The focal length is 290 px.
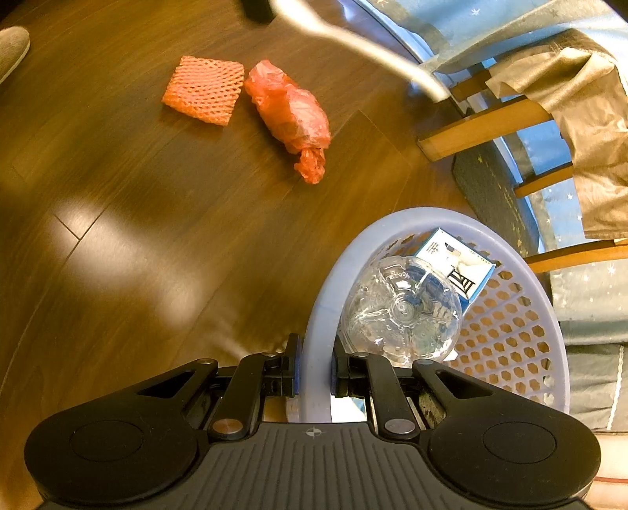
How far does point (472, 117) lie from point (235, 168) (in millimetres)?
394

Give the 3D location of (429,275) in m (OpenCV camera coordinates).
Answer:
(0.059, 0.001, 0.141)

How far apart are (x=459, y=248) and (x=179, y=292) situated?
0.783ft

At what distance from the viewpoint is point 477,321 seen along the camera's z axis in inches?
8.64

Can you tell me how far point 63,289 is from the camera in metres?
0.197

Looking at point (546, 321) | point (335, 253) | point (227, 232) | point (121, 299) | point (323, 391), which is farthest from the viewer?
point (335, 253)

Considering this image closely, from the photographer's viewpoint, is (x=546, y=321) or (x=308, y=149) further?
(x=308, y=149)

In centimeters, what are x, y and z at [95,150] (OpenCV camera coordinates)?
(-22.3, -12.6, 22.0)

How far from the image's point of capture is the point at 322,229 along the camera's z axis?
35.3cm

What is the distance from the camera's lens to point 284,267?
0.321 meters

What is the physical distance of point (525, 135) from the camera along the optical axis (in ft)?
2.057

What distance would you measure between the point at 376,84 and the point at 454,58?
0.163m

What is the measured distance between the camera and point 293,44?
37.0 centimetres

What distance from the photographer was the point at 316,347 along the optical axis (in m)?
0.112

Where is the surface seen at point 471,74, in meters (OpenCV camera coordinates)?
(0.433, -0.541, 0.574)

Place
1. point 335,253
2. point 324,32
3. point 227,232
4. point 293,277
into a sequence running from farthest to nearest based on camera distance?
point 324,32 → point 335,253 → point 293,277 → point 227,232

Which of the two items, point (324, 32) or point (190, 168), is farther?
point (324, 32)

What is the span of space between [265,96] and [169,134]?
0.116m

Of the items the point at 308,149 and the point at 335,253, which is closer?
the point at 308,149

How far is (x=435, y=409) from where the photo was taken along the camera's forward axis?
64mm

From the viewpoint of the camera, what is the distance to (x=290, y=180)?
338 mm

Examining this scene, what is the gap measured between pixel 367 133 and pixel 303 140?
17.7 cm

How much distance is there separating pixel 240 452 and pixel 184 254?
251 mm
